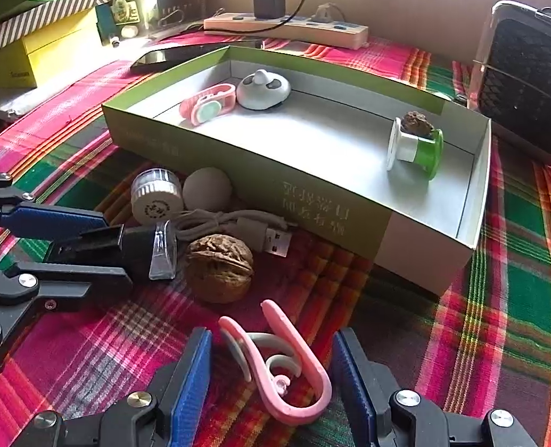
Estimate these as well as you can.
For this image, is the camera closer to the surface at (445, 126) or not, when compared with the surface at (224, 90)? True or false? true
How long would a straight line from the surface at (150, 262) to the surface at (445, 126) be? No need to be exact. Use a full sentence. In the real scene, the surface at (150, 262) and the surface at (445, 126) are separated by 22 centimeters, point to point.
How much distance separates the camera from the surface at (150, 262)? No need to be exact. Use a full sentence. The depth of the surface at (150, 262) is 13 centimeters.
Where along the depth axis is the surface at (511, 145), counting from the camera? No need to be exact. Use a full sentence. By my estimate, the surface at (511, 145) is 23 centimeters from the camera.
